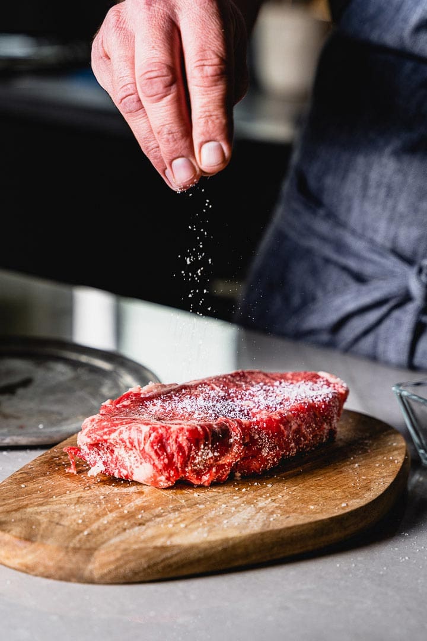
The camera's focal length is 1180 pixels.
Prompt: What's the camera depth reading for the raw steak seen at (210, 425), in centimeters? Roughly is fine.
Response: 82 centimeters.

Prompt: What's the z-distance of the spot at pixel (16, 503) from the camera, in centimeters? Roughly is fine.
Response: 79 centimeters.

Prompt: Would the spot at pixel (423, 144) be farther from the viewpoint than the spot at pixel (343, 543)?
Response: Yes.

